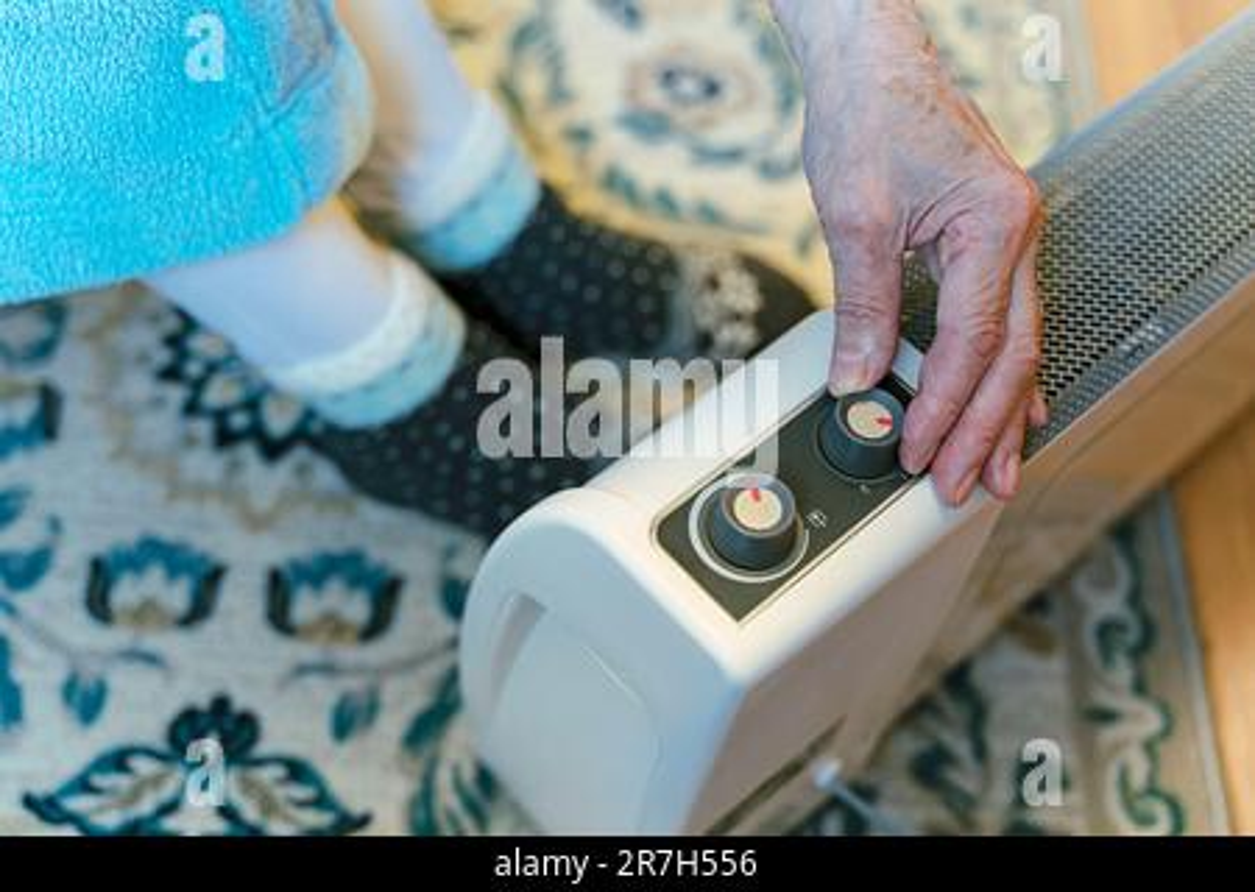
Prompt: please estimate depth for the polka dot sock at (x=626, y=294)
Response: around 1261 millimeters

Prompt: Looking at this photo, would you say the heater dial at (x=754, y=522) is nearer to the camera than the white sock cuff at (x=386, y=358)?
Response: yes

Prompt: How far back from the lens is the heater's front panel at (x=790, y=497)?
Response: around 894 millimeters

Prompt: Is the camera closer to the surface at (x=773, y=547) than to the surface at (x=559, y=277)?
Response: yes

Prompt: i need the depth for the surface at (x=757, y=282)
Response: around 1293 millimeters

